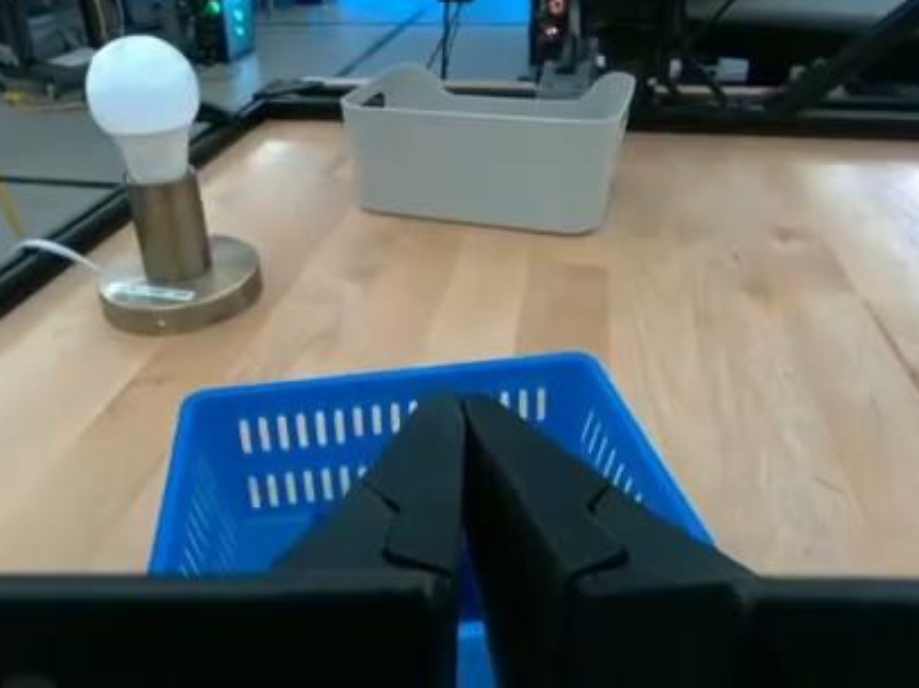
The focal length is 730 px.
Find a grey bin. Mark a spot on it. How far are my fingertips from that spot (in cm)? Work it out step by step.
Where the fingertips would meet: pixel (455, 417), depth ≈ 11.0 cm
Grey bin: pixel (475, 159), depth ≈ 49.4 cm
Ahead = object depth - fingertip depth = 49.4 - 11.0 = 38.4 cm
Right of the fingertips ≈ 4.9 cm
Down from the fingertips ≈ -10.7 cm
Total distance = √(ahead² + right² + down²) = √(38.4² + 4.9² + (-10.7)²) = 40.2 cm
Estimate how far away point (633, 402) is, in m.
0.344
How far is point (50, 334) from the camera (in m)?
0.419
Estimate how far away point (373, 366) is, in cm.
37.9
